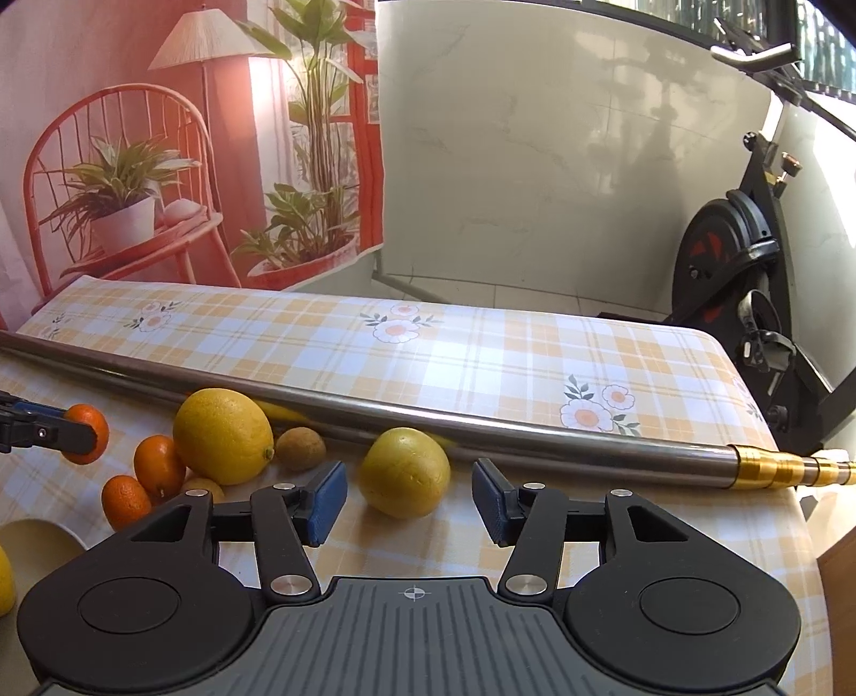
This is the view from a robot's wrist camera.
The z-distance from the camera to the long steel pole at pixel (482, 431) is 218 millimeters.
The real width of the small yellow-green fruit at pixel (405, 471) is roughly 44 millimeters.
From the viewpoint of this photo, the small yellow-green fruit at pixel (405, 471) is 185 millimeters away.
In the real scene, the exercise bike at pixel (744, 257) and the long steel pole at pixel (482, 431) are separated by 843 millimeters, point to point.
distance from the checked tablecloth at pixel (455, 353) to the small yellow-green fruit at pixel (405, 471) is roughly 149 millimeters
